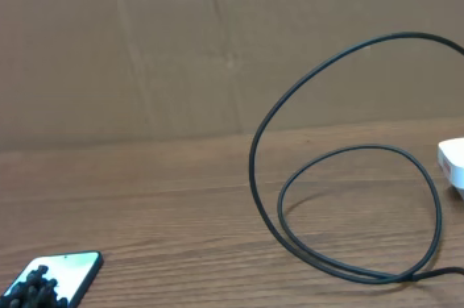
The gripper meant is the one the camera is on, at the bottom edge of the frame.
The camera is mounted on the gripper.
Projected onto the approach axis, the distance from the fingertips to the phone at (x=73, y=267) comes to 10 in.
To bring the tool in line with the phone at (x=73, y=267), nudge it left.
